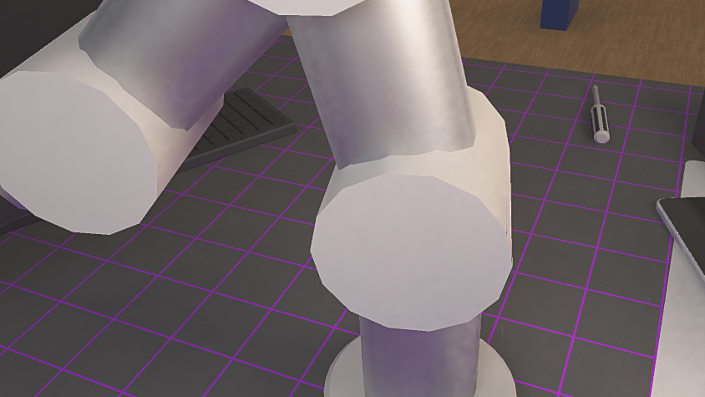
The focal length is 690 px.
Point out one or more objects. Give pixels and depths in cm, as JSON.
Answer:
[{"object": "screwdriver", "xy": [599, 119], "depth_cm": 77.9}]

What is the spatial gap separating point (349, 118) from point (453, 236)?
72 millimetres

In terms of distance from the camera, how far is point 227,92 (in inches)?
36.66

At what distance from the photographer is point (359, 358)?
1.573 feet

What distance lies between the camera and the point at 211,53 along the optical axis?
1.044 feet

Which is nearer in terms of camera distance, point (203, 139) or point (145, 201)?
point (145, 201)

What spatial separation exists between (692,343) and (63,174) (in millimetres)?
453

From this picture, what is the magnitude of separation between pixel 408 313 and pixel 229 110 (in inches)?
21.72

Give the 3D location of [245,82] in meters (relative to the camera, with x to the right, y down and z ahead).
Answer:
(-0.148, -0.160, 0.955)

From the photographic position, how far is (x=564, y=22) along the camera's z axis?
103.66 inches

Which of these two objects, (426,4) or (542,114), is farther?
(542,114)

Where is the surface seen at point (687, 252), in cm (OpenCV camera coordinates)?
(28.9, 4.7, 59.7)

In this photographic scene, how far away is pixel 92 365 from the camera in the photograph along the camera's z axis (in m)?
0.535

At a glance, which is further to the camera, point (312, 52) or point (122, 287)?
point (122, 287)

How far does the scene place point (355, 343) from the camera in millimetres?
491

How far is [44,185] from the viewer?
0.363 meters

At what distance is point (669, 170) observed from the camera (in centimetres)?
71.6

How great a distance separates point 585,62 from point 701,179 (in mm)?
1824
